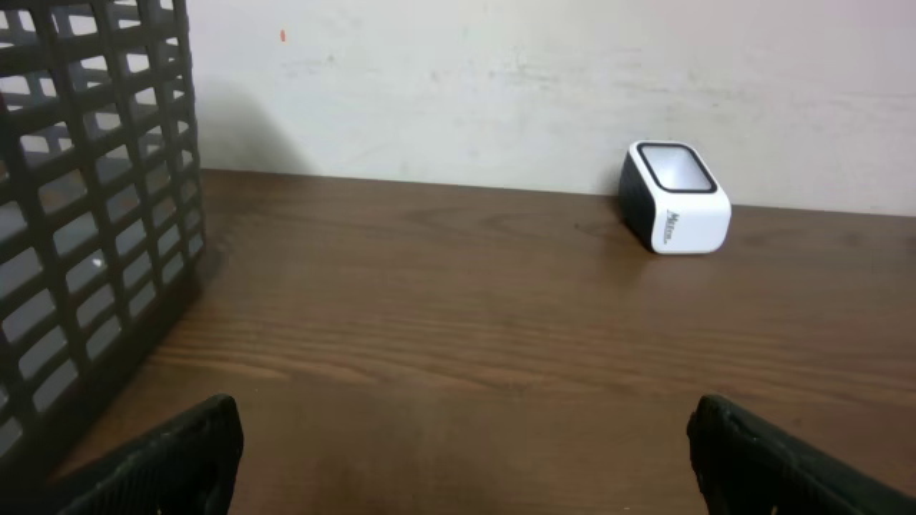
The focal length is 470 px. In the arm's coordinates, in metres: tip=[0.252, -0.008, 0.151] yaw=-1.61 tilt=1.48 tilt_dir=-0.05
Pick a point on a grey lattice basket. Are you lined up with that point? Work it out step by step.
Grey lattice basket: pixel (100, 173)
Where the gripper would land if it went straight down: below the image
Error right in the image ≈ -0.186 m
Error up in the image ≈ 0.164 m
Image right, in the arm's axes = (cos(yaw), sin(yaw)) = (cos(-1.61), sin(-1.61)) = (-0.039, -0.999)
Image up, in the arm's axes = (-sin(yaw), cos(yaw)) = (0.999, -0.039)
Move = error right · image right + error up · image up = -0.186 · (-0.039, -0.999) + 0.164 · (0.999, -0.039) = (0.171, 0.179) m
New position = tip + move = (0.252, -0.008) + (0.171, 0.179) = (0.423, 0.171) m
Distance to move = √(0.171² + 0.179²) = 0.248 m
Lined up (within 0.02 m)? 0.248 ≥ 0.02, so no
